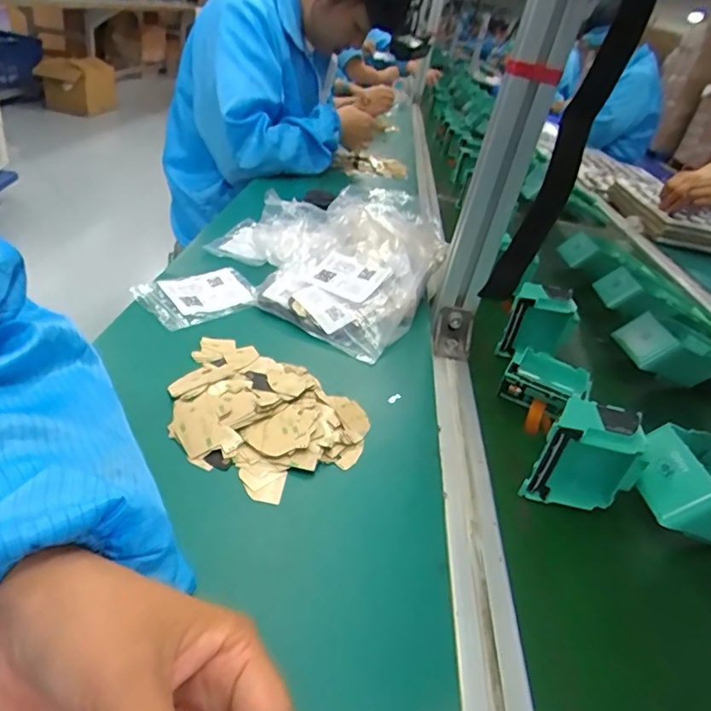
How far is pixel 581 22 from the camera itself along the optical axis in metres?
0.39

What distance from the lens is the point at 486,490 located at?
39.2cm

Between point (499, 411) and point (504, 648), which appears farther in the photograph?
point (499, 411)

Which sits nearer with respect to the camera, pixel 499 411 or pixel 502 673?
pixel 502 673

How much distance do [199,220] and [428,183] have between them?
486 millimetres

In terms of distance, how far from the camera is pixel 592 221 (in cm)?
110.4

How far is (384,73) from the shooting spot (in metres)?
2.41

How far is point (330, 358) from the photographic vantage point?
501 millimetres

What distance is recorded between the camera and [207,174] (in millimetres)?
1005

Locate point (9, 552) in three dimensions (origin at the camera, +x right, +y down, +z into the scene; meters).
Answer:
(-0.124, 0.071, 0.190)

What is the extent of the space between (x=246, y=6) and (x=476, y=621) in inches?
38.35

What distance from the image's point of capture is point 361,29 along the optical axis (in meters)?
0.96

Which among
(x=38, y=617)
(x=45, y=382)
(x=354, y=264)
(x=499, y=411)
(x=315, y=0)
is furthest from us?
(x=315, y=0)

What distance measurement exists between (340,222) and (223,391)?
1.001ft

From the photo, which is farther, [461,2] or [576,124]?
[461,2]

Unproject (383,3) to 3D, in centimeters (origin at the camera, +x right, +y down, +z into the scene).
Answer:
(4.7, -59.4, 89.7)

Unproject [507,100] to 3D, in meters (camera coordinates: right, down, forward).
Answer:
(0.130, -0.218, 0.454)

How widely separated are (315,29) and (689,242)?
0.83 m

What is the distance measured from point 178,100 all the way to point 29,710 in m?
1.04

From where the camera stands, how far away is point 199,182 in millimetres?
1021

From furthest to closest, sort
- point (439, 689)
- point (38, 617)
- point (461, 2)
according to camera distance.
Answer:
point (461, 2), point (439, 689), point (38, 617)

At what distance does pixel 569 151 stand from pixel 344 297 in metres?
0.26

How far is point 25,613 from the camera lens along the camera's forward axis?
0.617ft
